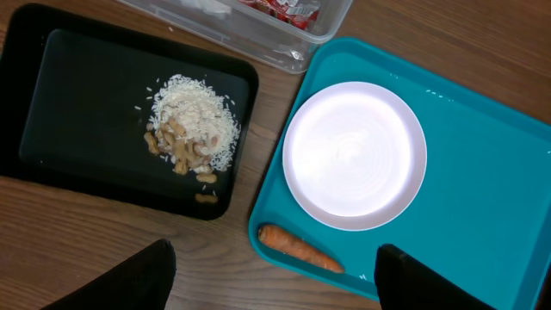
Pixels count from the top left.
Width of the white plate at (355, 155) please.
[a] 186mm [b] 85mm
[a]
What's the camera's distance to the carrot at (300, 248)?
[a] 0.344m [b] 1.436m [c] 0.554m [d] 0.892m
[a]
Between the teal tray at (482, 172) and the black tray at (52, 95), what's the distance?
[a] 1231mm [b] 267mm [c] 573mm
[c]
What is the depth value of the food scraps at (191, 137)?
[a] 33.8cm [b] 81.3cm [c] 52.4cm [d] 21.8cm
[a]
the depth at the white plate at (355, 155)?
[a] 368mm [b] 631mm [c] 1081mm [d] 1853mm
[a]
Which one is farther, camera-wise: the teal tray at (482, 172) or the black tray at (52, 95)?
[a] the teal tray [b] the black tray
[a]
